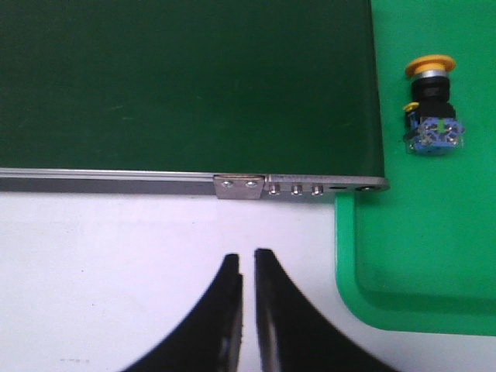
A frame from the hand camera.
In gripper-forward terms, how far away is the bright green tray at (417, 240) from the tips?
162 millimetres
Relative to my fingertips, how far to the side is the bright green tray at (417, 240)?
right 132 millimetres
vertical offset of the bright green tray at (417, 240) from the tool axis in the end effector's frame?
down 80 millimetres
